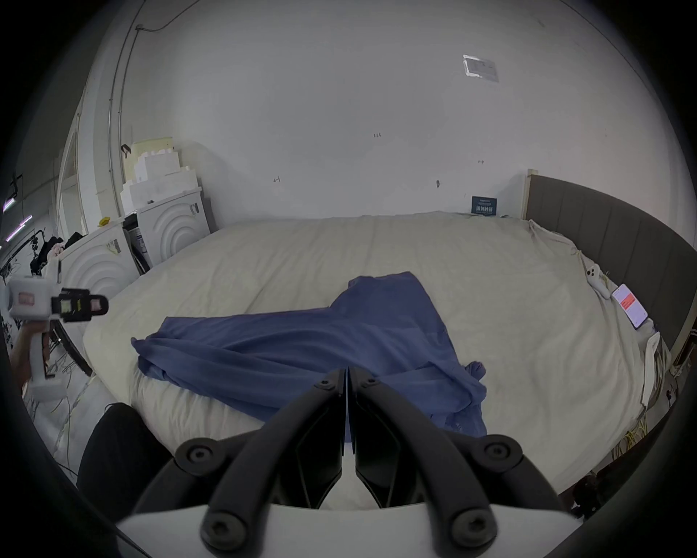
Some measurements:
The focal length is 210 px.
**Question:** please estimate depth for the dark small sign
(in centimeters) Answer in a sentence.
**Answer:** From the viewpoint of this photo, the dark small sign is 104.1 cm away.

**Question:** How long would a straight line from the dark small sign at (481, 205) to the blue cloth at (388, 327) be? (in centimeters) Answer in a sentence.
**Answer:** The segment joining the dark small sign at (481, 205) and the blue cloth at (388, 327) has a length of 115.0 cm.

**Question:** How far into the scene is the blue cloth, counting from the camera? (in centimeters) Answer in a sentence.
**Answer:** The picture puts the blue cloth at a depth of 34.1 cm.

